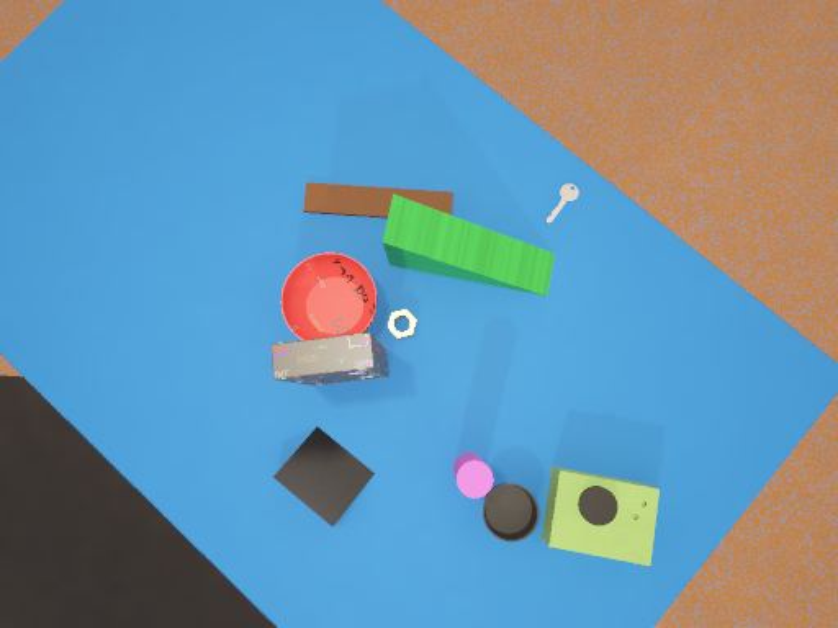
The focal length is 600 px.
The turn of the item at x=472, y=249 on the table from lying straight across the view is 12 deg.
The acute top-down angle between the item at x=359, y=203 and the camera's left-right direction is 5 deg.
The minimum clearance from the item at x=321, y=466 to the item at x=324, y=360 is 40 mm.
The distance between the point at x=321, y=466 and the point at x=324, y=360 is 167 mm.
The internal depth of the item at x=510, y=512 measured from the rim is 17 mm.
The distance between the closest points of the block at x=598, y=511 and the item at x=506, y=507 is 10 mm.
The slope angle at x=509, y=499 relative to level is 0 deg.
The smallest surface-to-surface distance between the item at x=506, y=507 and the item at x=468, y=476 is 11 mm.
